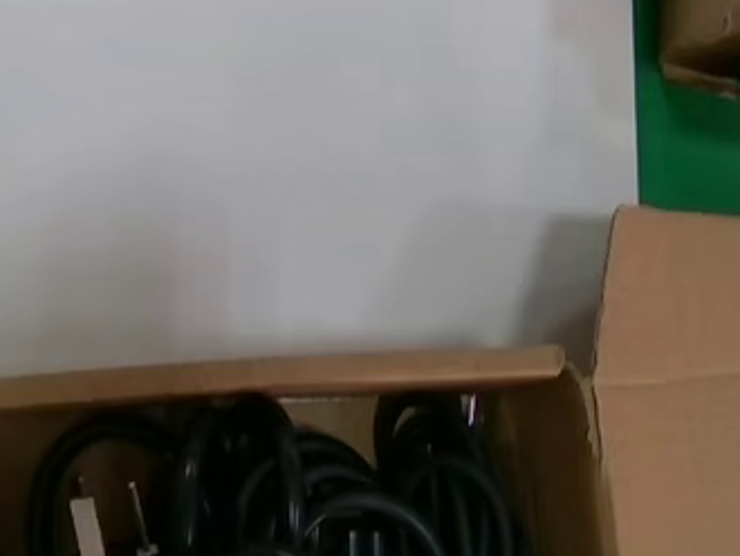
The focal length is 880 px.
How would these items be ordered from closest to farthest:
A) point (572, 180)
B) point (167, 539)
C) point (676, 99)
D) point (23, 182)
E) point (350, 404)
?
point (167, 539) → point (23, 182) → point (350, 404) → point (572, 180) → point (676, 99)

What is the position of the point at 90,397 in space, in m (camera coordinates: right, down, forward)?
(-0.059, 0.025, 0.179)

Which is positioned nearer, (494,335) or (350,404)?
(350,404)

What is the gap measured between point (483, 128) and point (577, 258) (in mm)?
50

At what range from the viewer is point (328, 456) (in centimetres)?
22.5

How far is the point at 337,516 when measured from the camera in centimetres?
21.6

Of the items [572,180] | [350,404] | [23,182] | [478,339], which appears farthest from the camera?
[572,180]

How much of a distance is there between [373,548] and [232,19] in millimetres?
152

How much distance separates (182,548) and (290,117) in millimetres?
126

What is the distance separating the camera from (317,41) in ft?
0.866

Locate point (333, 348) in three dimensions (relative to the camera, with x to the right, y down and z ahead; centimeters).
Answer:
(-1.1, 2.0, 25.2)

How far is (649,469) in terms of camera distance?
0.758 feet

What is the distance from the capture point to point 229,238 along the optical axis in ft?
0.803

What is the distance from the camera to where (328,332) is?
0.252 m

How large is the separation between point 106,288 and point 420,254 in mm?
93

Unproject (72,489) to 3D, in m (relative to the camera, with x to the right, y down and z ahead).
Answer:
(-0.074, 0.053, 0.209)

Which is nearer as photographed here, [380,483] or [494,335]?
[380,483]

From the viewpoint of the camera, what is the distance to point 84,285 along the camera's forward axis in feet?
0.746

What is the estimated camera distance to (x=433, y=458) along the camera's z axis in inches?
8.85

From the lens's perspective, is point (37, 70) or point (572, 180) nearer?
point (37, 70)

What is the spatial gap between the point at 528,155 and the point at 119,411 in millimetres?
150

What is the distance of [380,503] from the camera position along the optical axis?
0.709 feet

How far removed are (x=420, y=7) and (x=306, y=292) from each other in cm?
9.7
